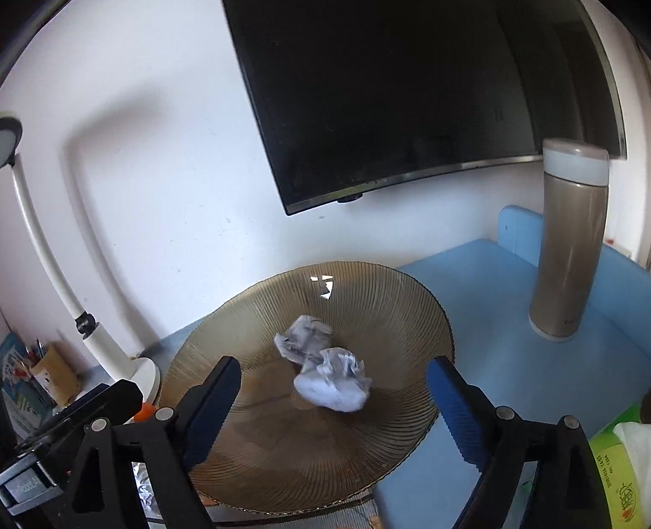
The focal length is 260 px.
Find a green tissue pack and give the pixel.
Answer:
[625,479]

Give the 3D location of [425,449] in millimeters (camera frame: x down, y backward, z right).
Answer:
(146, -157, 80)

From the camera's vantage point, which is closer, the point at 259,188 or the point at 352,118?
the point at 352,118

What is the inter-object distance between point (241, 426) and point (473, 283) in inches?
13.31

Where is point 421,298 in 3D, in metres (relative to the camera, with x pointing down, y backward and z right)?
(0.029, -0.216, 0.085)

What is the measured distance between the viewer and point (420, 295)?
21.8 centimetres

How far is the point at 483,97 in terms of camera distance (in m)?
0.208

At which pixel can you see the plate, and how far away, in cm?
(392, 301), 24.8 cm

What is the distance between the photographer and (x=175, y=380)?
216 millimetres

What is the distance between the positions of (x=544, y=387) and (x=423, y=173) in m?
0.240

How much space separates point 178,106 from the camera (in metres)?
0.248

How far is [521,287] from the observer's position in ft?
0.909

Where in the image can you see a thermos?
[567,246]

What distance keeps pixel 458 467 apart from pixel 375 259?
300mm

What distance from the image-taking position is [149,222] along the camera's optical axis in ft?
0.986

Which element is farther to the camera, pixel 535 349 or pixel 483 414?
pixel 535 349

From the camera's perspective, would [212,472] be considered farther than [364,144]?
No

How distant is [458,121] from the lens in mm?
218

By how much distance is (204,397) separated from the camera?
0.073m

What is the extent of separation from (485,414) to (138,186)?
0.406 metres
